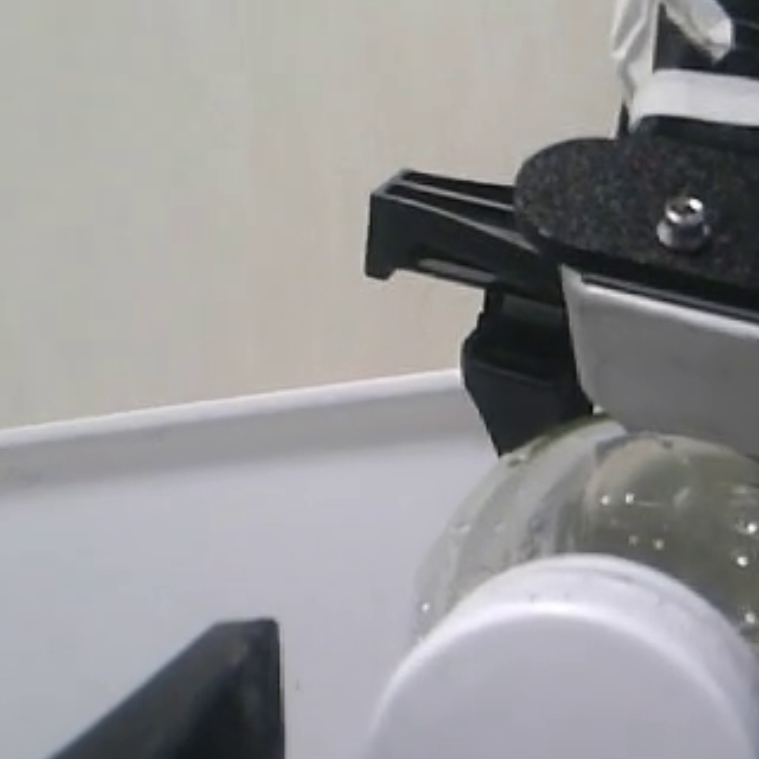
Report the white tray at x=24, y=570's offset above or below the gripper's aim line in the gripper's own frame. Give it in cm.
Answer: down: 11.7cm
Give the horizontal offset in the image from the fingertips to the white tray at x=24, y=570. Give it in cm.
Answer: left: 17.4cm
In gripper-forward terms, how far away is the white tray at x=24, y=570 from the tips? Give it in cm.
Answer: about 24.4cm
